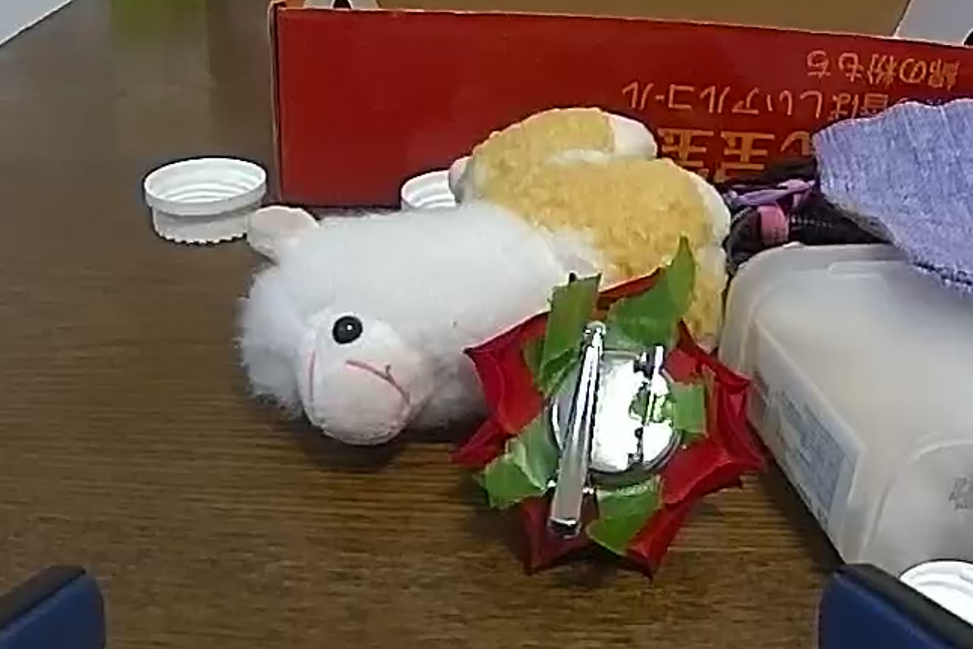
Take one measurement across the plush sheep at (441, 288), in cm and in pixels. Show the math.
Actual size ~ 12.2 cm
Opposite edges: (241, 353), (720, 199)
Size in the image = sqrt((720 - 241)**2 + (353 - 199)**2) = 503 px
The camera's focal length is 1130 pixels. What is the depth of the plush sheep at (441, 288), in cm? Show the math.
Depth = focal length * actual size / size in the image = 1130 * 12.2 / 503 = 27.4 cm
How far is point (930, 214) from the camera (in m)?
0.32
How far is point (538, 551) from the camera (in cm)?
22.6
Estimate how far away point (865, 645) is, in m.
0.12
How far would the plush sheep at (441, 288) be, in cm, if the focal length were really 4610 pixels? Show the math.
Depth = focal length * actual size / size in the image = 4610 * 12.2 / 503 = 111.8 cm
